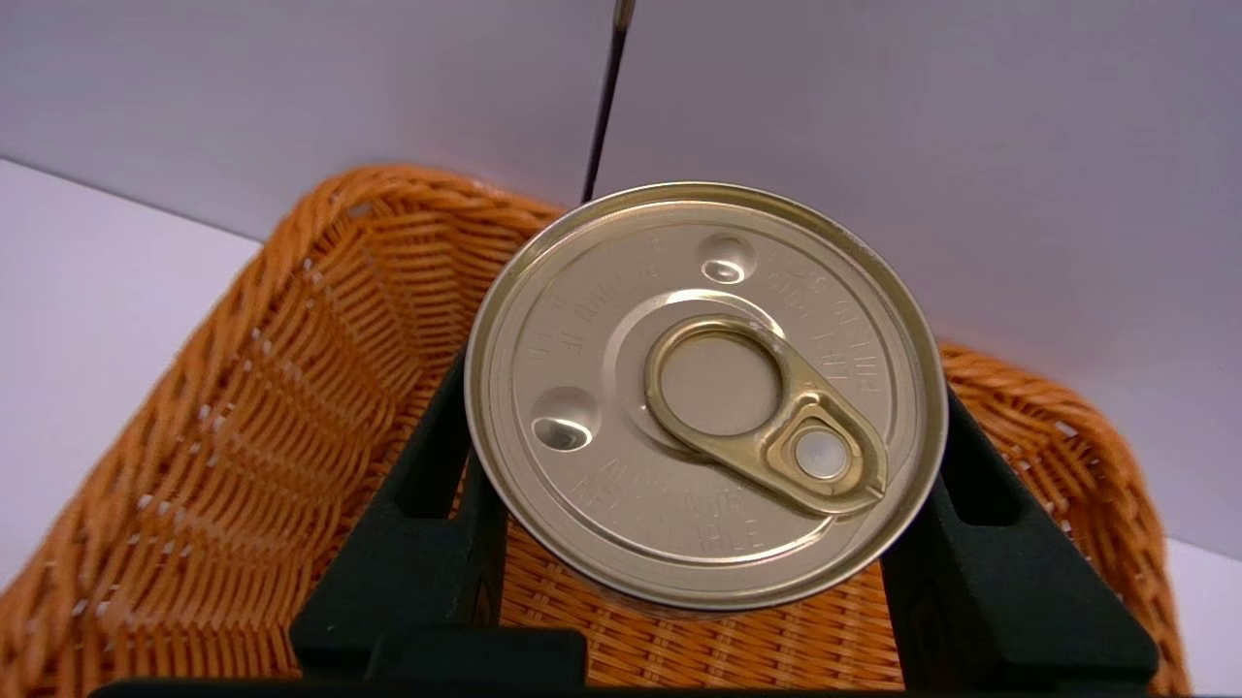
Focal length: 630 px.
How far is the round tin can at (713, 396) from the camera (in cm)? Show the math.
Real span ≈ 6.7 cm
Opposite edges: (466, 396), (945, 396)
Span in the image = 945 - 466 = 479 px
Depth = focal length · real span / span in the image = 630 · 6.7 / 479 = 8.8 cm
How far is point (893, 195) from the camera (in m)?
0.186
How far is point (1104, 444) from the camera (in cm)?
21.7
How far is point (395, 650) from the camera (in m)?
0.063
